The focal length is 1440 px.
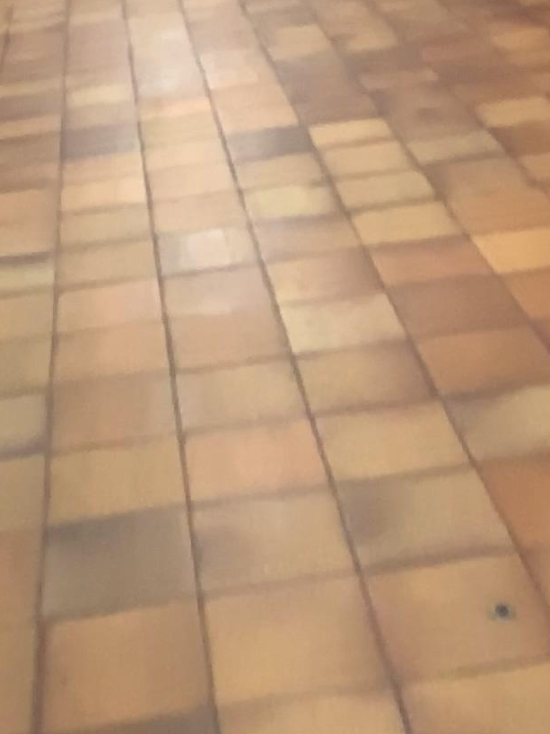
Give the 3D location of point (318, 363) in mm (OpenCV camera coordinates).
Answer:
(88, -9, 2935)

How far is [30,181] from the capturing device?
4056 mm

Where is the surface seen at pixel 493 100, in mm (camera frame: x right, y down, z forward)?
(657, -794, 4292)

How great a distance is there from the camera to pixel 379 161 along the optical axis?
3933 millimetres

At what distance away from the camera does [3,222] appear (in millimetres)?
3812

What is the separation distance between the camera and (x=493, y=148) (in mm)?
3938

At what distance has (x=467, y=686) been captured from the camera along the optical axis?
2.03 meters

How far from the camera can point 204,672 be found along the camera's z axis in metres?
2.12

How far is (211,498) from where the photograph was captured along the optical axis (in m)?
2.52

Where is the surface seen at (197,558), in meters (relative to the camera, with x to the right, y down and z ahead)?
(-0.12, 0.30, 2.36)

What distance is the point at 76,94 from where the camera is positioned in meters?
4.71

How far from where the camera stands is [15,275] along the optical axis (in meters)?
3.49
